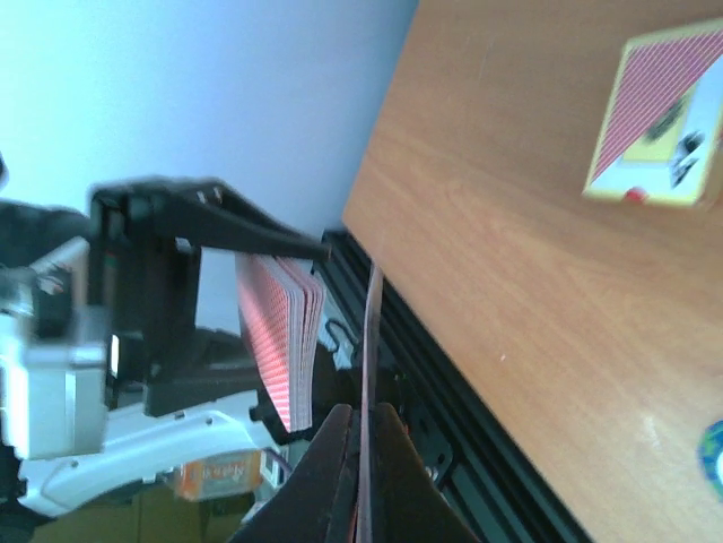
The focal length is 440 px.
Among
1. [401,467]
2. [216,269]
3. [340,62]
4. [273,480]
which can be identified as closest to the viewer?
[401,467]

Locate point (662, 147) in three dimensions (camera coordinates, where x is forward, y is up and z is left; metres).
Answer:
(0.236, 0.066, -0.162)

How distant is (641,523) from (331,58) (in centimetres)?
54.4

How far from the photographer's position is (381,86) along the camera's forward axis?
589mm

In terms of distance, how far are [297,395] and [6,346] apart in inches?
3.86

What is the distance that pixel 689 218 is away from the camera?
239mm

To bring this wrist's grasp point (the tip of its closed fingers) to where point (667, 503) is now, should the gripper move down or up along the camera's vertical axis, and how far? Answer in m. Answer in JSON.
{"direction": "down", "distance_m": 0.091}

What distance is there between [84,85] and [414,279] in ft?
1.362

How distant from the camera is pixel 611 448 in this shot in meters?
0.263

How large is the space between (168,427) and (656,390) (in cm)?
34.6

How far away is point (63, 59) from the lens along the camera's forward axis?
0.460 metres

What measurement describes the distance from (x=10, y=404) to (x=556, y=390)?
11.59 inches

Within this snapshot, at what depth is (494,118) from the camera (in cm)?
38.1

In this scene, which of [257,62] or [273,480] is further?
[273,480]

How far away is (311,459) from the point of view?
6.4cm

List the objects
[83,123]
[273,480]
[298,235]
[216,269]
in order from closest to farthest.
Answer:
[298,235]
[83,123]
[216,269]
[273,480]

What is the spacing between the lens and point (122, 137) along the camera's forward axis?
518mm

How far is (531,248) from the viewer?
0.331 metres

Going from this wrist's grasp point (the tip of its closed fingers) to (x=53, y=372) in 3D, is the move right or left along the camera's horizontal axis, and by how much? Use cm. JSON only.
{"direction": "left", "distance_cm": 9.6}

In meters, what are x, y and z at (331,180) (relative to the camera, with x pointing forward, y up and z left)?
(0.640, 0.130, 0.044)

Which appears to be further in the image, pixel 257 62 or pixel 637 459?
pixel 257 62

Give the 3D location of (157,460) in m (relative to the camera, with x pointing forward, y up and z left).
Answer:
(0.361, -0.156, 0.168)

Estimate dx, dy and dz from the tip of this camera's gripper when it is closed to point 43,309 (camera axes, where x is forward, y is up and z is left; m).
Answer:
(0.041, 0.022, 0.100)

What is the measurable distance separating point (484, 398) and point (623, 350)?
0.401 feet

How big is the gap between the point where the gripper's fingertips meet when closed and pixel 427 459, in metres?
0.336

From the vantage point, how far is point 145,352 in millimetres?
206

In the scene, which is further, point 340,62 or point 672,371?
point 340,62
